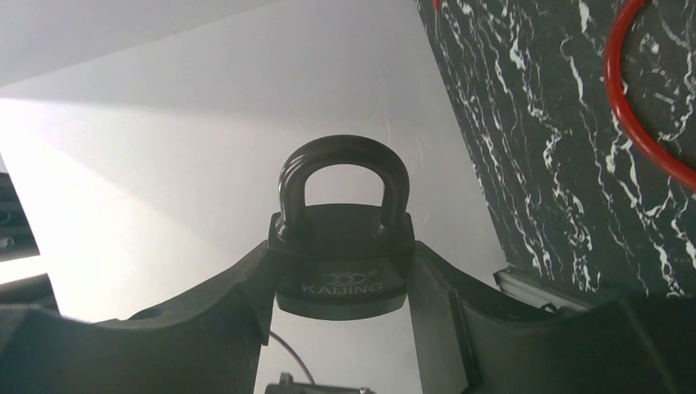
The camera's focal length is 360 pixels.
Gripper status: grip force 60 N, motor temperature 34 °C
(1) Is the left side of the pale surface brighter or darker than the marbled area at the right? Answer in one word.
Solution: brighter
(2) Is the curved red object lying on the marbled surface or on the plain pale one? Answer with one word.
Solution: marbled
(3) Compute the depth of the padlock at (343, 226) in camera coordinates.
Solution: around 14 centimeters
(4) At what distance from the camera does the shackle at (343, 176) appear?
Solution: around 81 centimeters
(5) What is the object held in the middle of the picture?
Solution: a dark padlock
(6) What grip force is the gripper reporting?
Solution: 60 N
